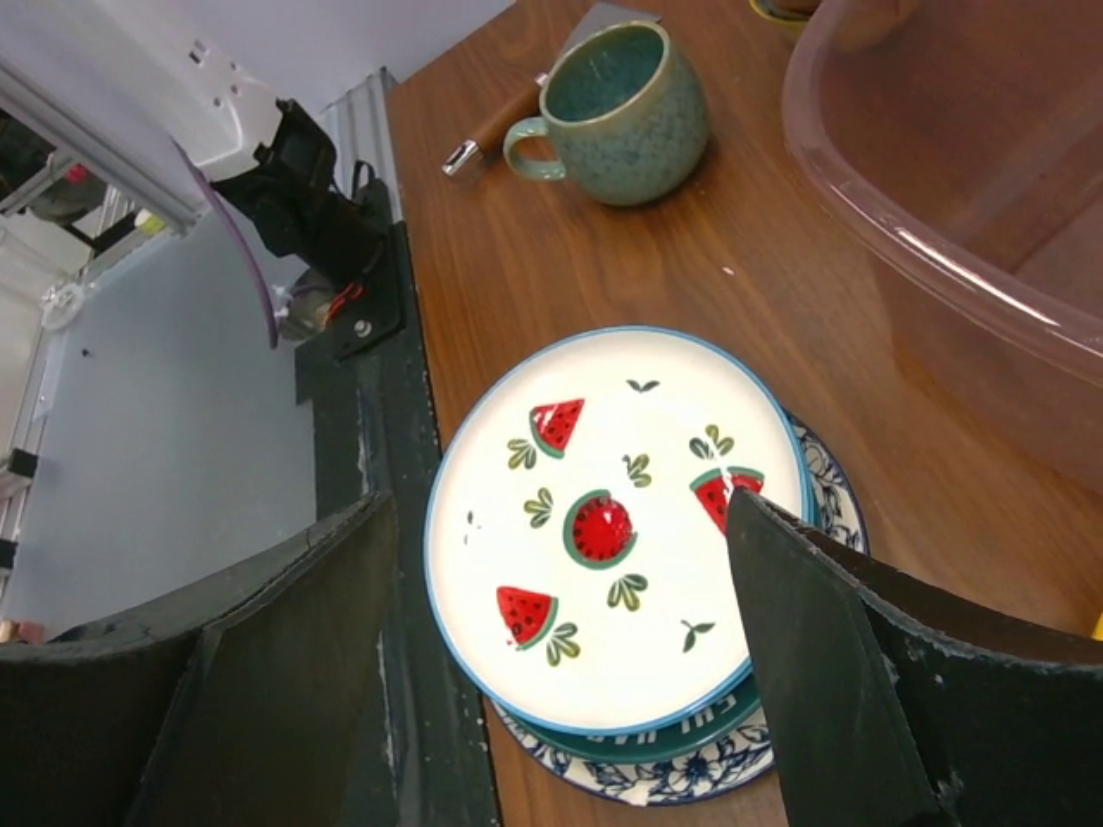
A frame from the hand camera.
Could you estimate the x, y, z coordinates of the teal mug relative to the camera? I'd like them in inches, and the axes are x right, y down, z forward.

(1.4, -7.4, 16.3)

